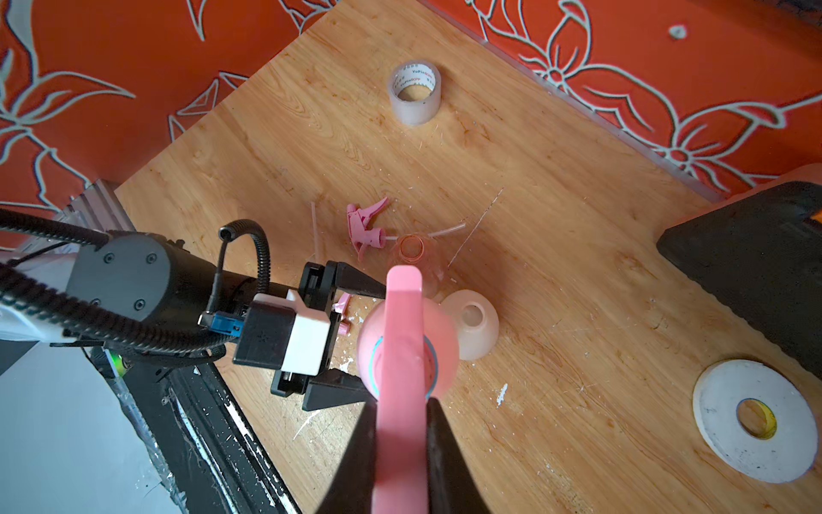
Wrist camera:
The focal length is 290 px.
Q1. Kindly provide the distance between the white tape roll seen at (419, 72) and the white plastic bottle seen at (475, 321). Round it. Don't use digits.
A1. Forty-three centimetres.

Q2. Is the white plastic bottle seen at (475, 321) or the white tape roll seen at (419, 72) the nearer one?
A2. The white plastic bottle.

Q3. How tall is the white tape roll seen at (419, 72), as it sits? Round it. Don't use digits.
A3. Five centimetres.

